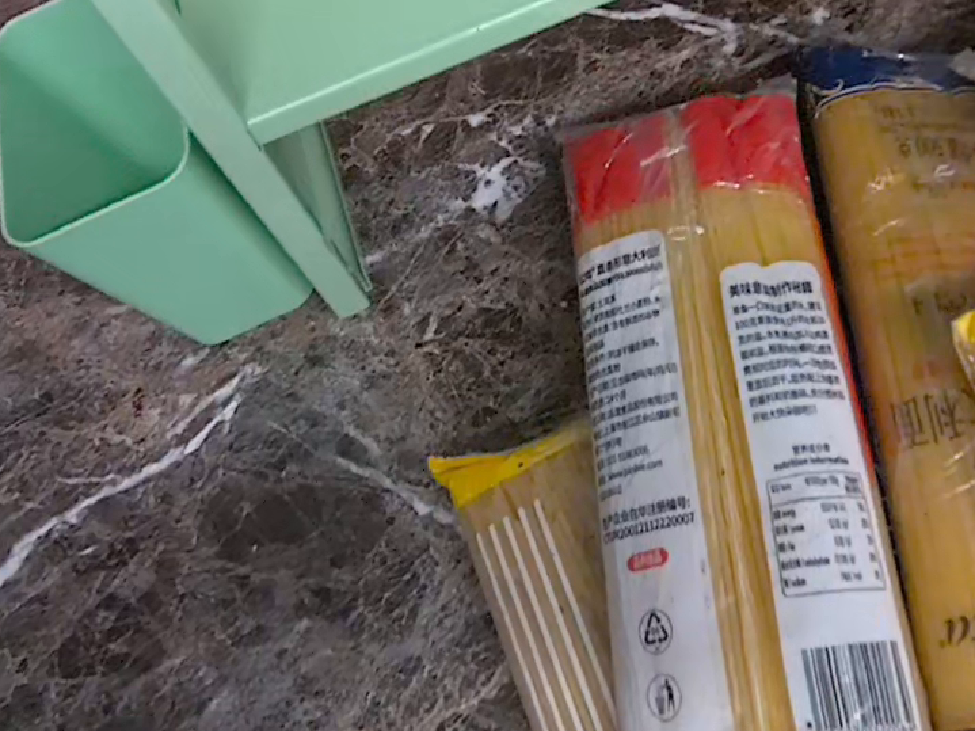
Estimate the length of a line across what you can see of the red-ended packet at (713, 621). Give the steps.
Real size ≈ 7.8 cm
Edges: (613, 643), (894, 582)
Size in pixels = sqrt((894 - 613)^2 + (643 - 582)^2) = 288 px
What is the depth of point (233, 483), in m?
0.341
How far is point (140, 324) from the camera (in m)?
0.376
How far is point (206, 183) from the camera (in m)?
0.280
